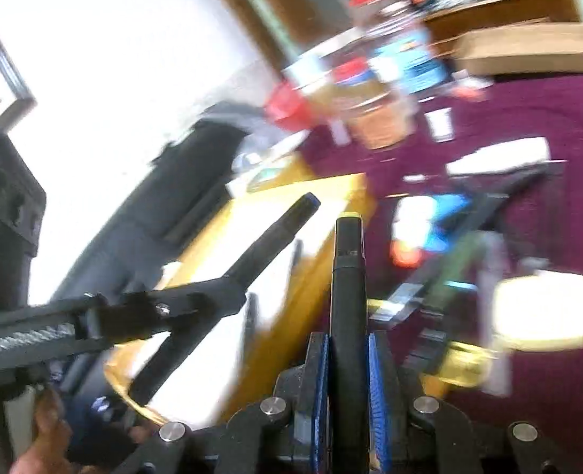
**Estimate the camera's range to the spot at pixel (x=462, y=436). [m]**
0.058 metres

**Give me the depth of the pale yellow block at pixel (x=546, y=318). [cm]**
14.7 centimetres

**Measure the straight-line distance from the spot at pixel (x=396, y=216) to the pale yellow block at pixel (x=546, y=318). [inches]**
7.4 inches

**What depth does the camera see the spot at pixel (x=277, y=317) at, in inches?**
10.0 inches

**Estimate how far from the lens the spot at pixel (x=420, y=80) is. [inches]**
19.8 inches

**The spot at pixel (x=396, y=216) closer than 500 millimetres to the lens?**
Yes

